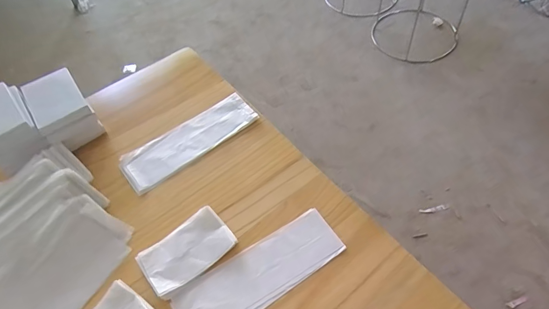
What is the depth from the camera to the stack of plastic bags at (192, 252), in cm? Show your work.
Edge pixels: (147, 280), (224, 223)
Physical size across the line of sight ~ 14.4 cm
Size in pixels = sqrt((224 - 147)**2 + (280 - 223)**2) = 96 px
Focal length ~ 370 px
Distance = focal length * physical size / size in pixels = 370 * 14.4 / 96 = 55.5 cm
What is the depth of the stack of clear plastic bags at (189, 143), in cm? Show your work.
Edge pixels: (126, 179), (248, 105)
Physical size across the line of sight ~ 26.3 cm
Size in pixels = sqrt((248 - 126)**2 + (179 - 105)**2) = 143 px
Distance = focal length * physical size / size in pixels = 370 * 26.3 / 143 = 68.0 cm
